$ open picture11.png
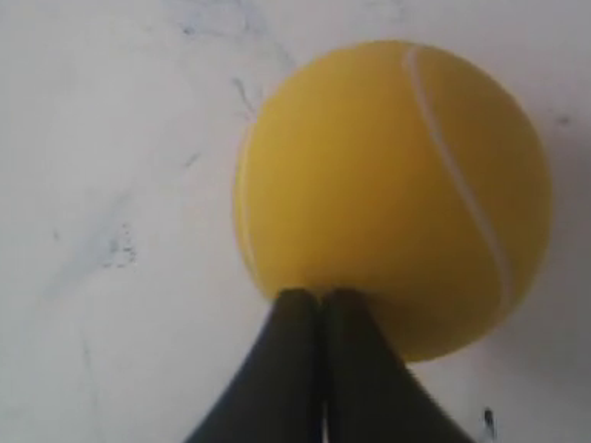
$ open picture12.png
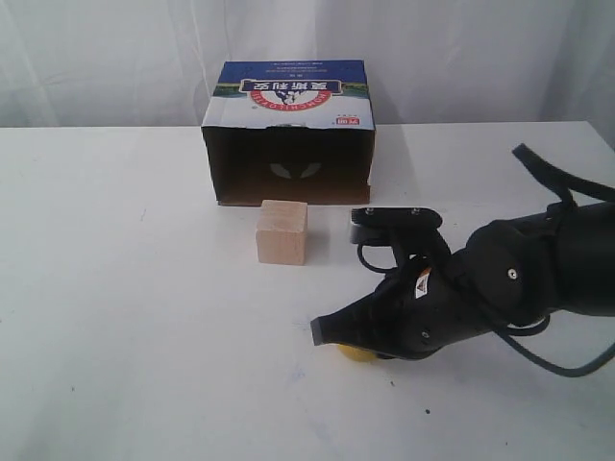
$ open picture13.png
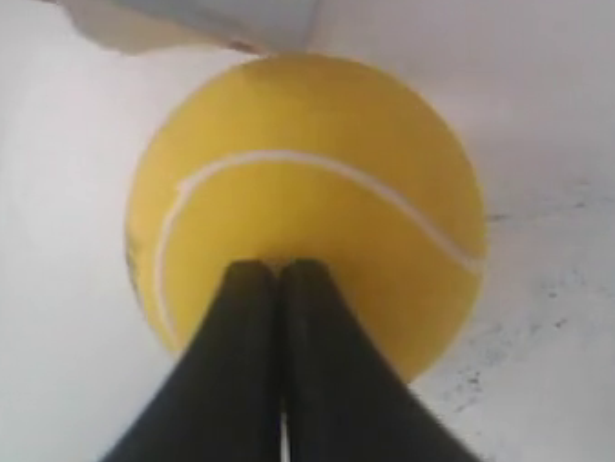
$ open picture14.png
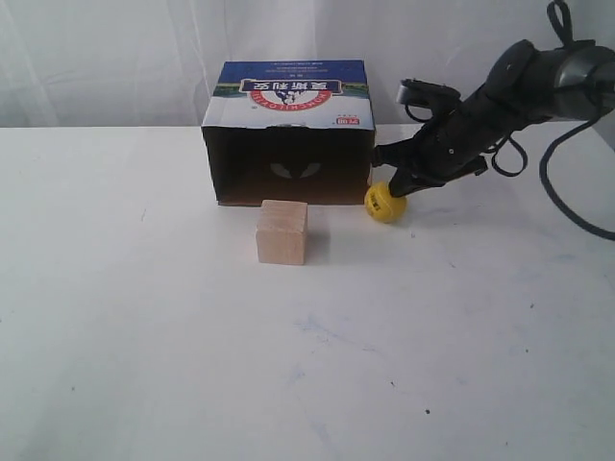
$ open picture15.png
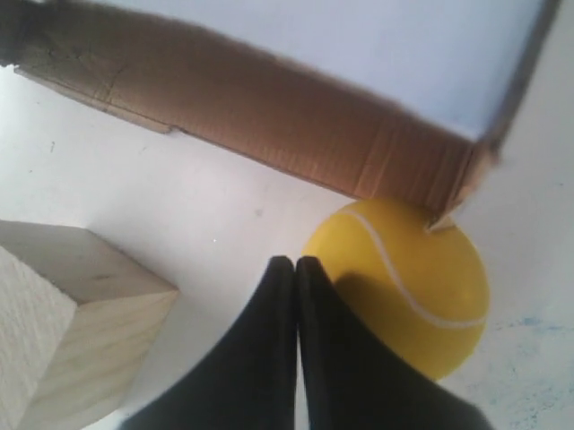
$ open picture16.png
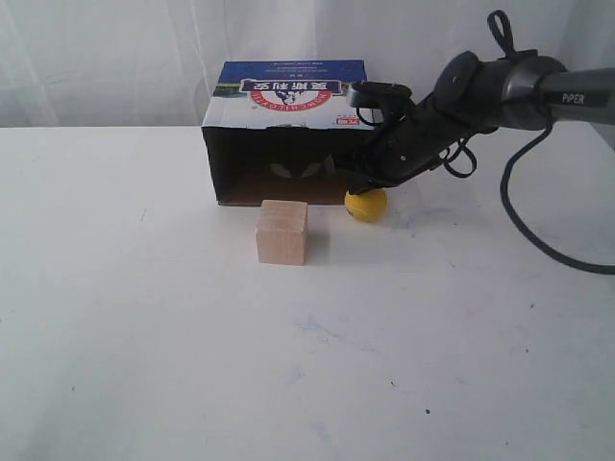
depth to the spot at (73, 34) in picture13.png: 19.0cm
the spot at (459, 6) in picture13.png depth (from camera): 16.5cm
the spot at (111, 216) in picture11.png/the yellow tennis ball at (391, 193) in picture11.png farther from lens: The spot at (111, 216) in picture11.png
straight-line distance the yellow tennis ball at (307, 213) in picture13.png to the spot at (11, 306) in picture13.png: 9.8cm
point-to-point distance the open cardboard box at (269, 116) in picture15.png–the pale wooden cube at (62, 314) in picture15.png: 11.0cm
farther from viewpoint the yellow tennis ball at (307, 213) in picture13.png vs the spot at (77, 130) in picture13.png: The spot at (77, 130) in picture13.png
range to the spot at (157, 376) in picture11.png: 17.9cm
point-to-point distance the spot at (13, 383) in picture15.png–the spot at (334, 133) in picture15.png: 14.3cm
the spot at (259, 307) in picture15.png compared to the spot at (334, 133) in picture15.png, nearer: The spot at (259, 307) in picture15.png
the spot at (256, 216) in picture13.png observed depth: 12.4cm
